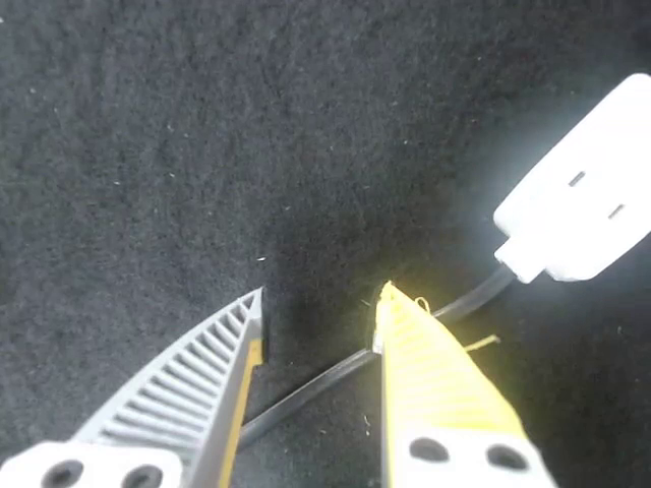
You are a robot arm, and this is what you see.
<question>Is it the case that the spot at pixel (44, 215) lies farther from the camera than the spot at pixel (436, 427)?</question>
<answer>Yes.</answer>
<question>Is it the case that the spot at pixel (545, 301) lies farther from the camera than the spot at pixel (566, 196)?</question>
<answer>Yes.</answer>
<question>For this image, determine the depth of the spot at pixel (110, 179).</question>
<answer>0.131 m.</answer>
